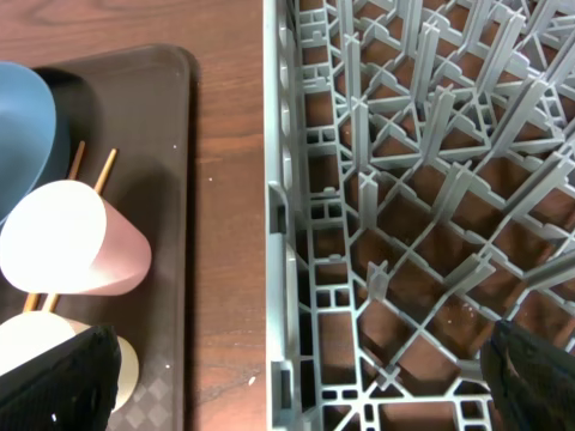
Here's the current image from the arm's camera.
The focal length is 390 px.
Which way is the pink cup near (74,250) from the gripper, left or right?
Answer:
Left, I think.
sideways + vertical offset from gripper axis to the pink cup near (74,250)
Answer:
It's 14.2 cm left and 5.3 cm down.
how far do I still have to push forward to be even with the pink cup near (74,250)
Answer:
14.1 cm more.
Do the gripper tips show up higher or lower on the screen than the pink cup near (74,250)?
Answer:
The gripper tips are lower in the image.
